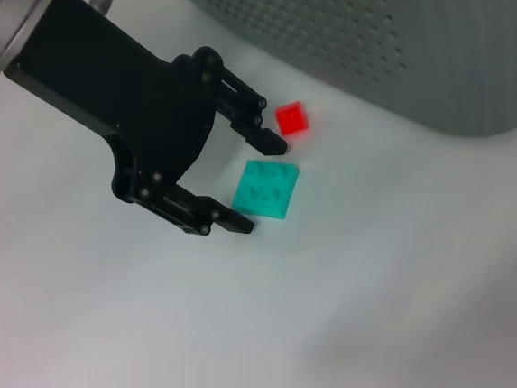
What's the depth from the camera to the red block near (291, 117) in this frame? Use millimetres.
Roughly 326 mm from the viewpoint.
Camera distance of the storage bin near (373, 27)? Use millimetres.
Maybe 242 mm.
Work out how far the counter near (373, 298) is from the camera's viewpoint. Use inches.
Depth: 10.4 in.
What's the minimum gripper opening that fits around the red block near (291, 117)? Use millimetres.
Close to 17 mm.
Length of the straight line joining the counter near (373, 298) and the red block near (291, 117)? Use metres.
It comes to 0.117 m.
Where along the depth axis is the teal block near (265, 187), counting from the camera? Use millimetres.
311 mm, roughly.
